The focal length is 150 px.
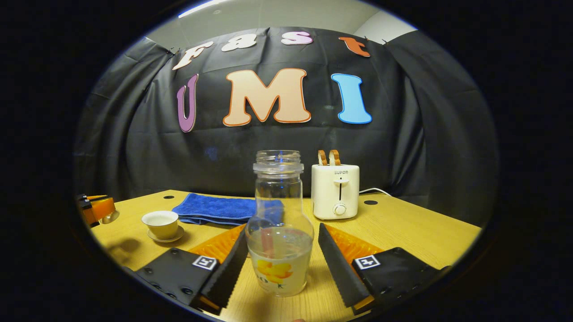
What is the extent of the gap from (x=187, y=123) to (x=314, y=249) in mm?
708

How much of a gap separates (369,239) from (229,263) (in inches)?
11.10

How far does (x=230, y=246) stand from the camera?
0.09m

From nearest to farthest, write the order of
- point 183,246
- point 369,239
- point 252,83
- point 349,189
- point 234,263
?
point 234,263
point 183,246
point 369,239
point 349,189
point 252,83

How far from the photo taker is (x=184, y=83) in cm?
50.7

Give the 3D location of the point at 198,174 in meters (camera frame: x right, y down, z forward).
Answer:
(-0.425, 0.053, 0.579)

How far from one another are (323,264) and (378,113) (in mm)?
657

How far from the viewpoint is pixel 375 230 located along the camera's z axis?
0.824 feet

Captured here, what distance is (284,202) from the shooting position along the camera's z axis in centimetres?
9.9

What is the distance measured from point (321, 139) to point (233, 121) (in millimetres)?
363

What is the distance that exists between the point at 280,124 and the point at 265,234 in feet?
1.62

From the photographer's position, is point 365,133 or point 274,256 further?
point 365,133

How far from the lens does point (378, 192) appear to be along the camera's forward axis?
56.3 cm

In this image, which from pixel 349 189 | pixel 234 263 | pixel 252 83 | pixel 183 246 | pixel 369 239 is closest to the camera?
pixel 234 263

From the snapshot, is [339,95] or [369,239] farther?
[339,95]

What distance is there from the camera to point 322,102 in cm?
51.4

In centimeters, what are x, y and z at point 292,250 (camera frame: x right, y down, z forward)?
(0.4, 7.7, 9.3)

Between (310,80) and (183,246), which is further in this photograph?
(310,80)

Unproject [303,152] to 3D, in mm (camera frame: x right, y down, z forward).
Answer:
(63, -51, 544)

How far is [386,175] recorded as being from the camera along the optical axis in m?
0.54

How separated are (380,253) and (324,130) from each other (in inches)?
20.46

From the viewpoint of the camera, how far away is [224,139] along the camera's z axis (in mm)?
546

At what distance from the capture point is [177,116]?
1.682ft
